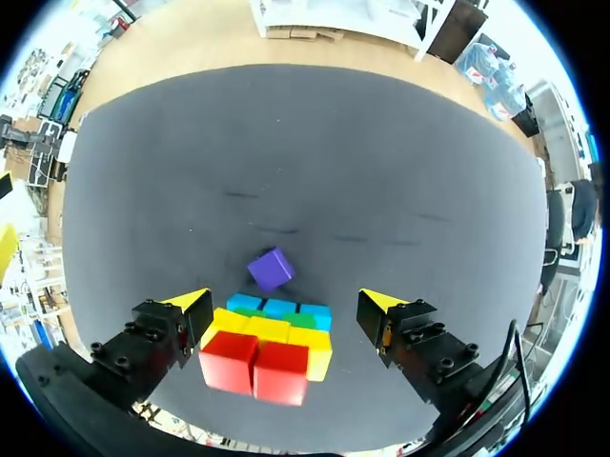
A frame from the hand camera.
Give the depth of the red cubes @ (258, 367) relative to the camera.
about 8.5 cm
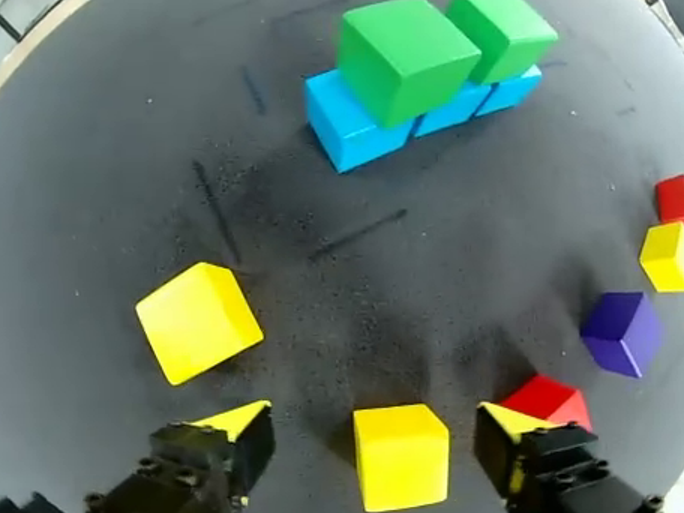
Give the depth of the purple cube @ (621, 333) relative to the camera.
about 9.3 cm
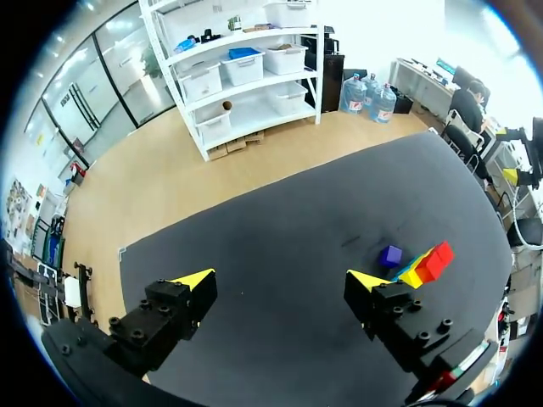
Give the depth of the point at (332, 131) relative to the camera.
about 149.6 cm
